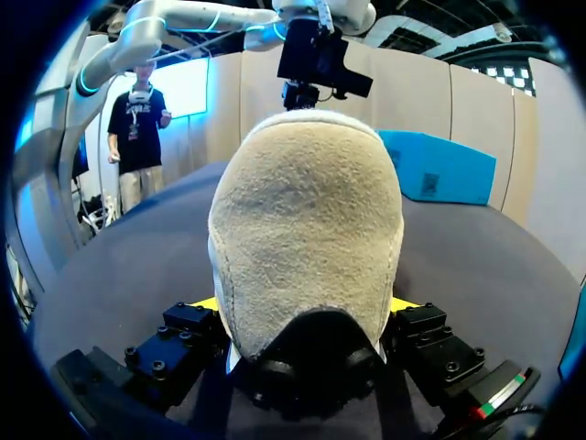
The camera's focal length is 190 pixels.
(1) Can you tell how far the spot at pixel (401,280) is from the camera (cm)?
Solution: 15.6 cm
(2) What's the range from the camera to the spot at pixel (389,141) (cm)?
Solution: 42.7 cm
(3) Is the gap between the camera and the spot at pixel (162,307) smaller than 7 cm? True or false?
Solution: false
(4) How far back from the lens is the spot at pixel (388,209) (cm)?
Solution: 6.8 cm
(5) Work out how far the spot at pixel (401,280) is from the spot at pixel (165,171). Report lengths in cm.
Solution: 237.0 cm
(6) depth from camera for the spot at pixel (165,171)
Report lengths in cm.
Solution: 169.7 cm
